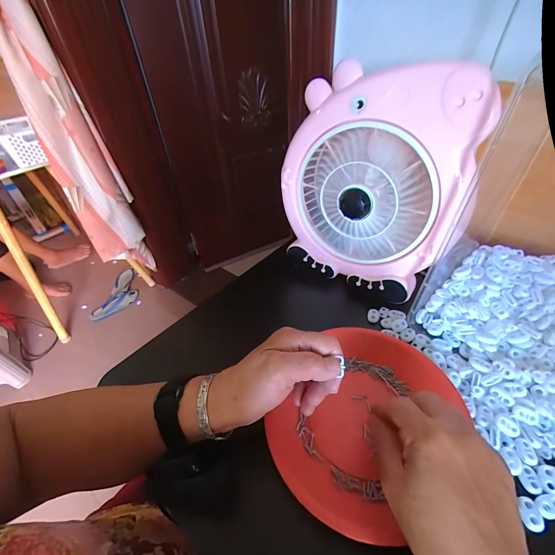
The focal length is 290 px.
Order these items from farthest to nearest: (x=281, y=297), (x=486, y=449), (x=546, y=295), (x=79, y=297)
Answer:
(x=79, y=297) > (x=281, y=297) > (x=546, y=295) > (x=486, y=449)

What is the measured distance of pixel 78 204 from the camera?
3.510ft

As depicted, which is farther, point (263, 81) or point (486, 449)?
point (263, 81)

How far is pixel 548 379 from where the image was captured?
0.298 m

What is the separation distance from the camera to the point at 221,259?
1669 mm

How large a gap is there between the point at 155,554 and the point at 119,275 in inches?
64.91

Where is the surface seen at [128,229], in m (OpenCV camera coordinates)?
(-0.610, -0.197, 1.168)

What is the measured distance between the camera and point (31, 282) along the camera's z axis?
1143 mm

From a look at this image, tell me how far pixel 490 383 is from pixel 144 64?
121.8 cm

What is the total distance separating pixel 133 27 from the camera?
0.784 meters

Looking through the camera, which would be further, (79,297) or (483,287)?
(79,297)

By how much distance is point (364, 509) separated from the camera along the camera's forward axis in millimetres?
242

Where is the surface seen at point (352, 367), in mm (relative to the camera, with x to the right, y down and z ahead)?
(90, 109, 347)

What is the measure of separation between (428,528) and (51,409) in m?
0.319

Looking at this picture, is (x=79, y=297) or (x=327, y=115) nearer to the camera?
(x=327, y=115)

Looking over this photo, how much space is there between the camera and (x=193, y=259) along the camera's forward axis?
1.622 metres

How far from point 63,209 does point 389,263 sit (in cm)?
213.6

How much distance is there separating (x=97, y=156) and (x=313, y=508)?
1.175 m

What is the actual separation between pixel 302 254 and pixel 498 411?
0.307 meters

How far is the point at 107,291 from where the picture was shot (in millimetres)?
1630

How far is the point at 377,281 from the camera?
412mm

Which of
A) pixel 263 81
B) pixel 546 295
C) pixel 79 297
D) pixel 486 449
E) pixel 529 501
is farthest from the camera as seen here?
pixel 79 297

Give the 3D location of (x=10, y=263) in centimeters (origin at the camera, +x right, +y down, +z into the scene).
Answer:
(-121.7, -6.4, 130.2)
